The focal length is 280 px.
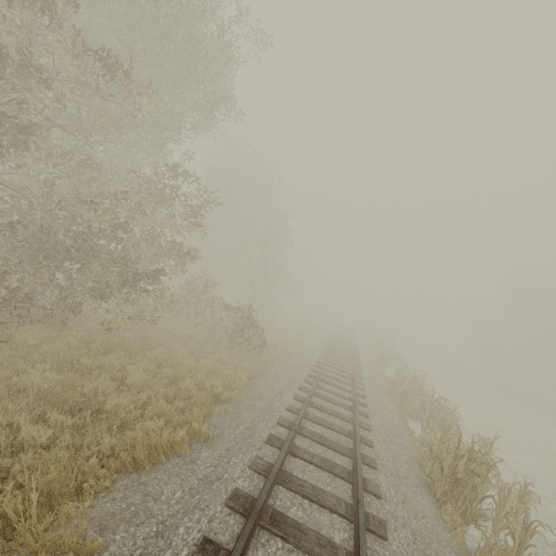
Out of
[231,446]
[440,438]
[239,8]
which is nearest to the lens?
[231,446]

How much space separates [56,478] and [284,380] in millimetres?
7598

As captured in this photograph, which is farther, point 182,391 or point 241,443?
point 182,391

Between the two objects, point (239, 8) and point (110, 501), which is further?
point (239, 8)

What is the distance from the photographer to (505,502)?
661 cm

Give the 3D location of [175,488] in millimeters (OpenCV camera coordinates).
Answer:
(-1611, 3324, 4387)

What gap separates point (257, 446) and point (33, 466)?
3.78 metres

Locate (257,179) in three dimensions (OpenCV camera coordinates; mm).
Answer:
(-2197, -10613, 29922)

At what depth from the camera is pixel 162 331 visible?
41.4ft

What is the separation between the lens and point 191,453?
526 cm

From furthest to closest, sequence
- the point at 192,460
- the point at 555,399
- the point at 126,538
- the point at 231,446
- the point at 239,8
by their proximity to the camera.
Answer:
1. the point at 555,399
2. the point at 239,8
3. the point at 231,446
4. the point at 192,460
5. the point at 126,538

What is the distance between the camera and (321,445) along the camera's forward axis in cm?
669

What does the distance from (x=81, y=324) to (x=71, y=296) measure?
140 cm

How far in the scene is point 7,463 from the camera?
4.41 m

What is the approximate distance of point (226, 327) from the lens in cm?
1436

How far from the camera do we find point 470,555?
18.4 feet

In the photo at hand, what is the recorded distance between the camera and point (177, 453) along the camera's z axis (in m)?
5.16

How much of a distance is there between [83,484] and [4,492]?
38.3 inches

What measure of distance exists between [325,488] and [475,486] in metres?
4.03

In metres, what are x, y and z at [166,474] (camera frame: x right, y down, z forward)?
(-1.84, 3.25, 4.59)

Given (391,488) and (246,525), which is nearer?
(246,525)
